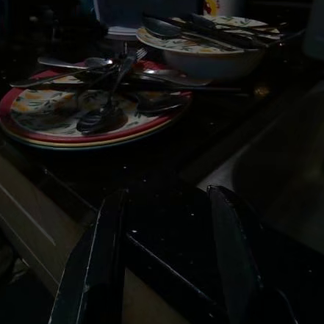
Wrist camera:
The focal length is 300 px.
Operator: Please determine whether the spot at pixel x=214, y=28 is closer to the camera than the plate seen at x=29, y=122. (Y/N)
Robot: N
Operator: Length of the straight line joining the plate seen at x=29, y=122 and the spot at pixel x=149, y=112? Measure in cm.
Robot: About 12.4 cm, straight-line.
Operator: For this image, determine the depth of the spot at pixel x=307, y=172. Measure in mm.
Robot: Somewhere near 513 mm.
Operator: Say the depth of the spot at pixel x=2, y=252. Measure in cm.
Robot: About 108.7 cm from the camera.
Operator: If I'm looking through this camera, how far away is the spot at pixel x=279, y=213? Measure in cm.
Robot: It's about 48.2 cm away.
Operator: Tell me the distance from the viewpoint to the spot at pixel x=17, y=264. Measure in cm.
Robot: The depth is 110.8 cm.
